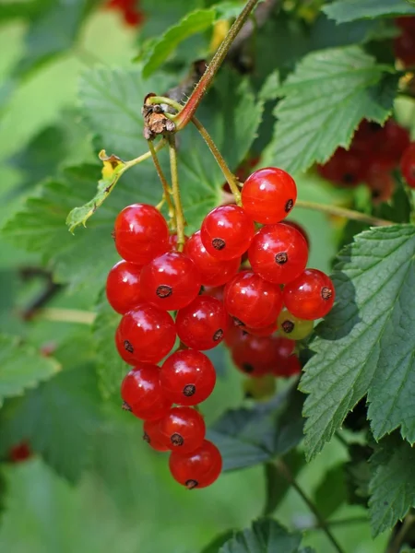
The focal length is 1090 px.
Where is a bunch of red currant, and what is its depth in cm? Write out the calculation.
Pixel: (208, 311)
Endpoints: (150, 444), (272, 168)
Apparent size = √((272 − 150)² + (444 − 168)²) = 302 px
True size ≈ 4.9 cm
Distance = focal length × true size / apparent size = 1090 × 4.9 / 302 = 17.7 cm
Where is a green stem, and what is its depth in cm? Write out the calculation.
Pixel: (176, 194)
Endpoints: (171, 135), (181, 251)
Apparent size = √((181 − 171)² + (251 − 135)²) = 116 px
True size ≈ 1.9 cm
Distance = focal length × true size / apparent size = 1090 × 1.9 / 116 = 17.9 cm
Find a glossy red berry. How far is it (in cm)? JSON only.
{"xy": [140, 233], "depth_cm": 17.6}
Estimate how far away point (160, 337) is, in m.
0.178
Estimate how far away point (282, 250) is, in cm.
17.1
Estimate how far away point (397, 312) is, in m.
0.184
